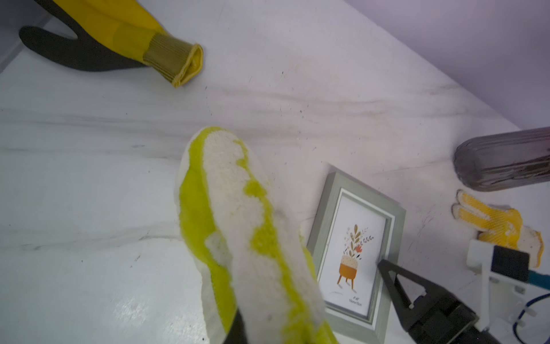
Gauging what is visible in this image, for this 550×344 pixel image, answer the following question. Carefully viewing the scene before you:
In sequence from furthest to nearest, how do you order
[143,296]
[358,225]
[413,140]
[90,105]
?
[413,140] > [358,225] > [90,105] > [143,296]

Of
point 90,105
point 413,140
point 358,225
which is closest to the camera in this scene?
point 90,105

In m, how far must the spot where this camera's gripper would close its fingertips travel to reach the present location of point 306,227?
0.196

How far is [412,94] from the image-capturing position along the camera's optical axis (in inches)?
15.59

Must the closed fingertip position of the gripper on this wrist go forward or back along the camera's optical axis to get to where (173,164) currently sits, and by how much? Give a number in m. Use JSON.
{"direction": "forward", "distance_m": 0.156}

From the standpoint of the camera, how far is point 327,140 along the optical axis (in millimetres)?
320

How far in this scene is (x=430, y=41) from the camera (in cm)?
42.9

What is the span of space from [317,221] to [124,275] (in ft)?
0.812

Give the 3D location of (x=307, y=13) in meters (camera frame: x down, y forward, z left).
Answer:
(-0.276, 0.365, -0.066)

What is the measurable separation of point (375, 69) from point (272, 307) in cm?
44.4

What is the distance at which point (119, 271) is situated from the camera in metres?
0.217

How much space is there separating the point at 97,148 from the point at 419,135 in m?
0.523

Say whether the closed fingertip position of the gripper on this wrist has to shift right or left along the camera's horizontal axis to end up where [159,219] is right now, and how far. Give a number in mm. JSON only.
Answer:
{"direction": "left", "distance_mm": 138}

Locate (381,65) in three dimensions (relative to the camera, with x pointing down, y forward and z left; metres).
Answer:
(-0.198, 0.390, -0.221)

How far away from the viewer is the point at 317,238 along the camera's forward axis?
0.920 feet

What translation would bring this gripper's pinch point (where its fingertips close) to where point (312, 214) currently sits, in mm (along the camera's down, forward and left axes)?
(12, 194, -59)

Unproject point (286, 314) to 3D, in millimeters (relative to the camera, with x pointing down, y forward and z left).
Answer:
(47, 66, -5)

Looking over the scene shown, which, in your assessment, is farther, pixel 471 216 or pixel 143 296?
pixel 471 216

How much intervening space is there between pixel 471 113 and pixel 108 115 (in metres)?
0.688

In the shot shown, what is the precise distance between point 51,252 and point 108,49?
229 mm

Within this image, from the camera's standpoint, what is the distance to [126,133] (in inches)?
9.60

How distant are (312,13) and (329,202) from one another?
0.336 meters

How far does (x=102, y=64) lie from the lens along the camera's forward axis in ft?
0.808

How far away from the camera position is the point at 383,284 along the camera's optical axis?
29.5cm

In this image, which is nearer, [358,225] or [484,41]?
[358,225]

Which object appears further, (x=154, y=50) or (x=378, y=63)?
(x=378, y=63)

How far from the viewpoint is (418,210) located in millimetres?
342
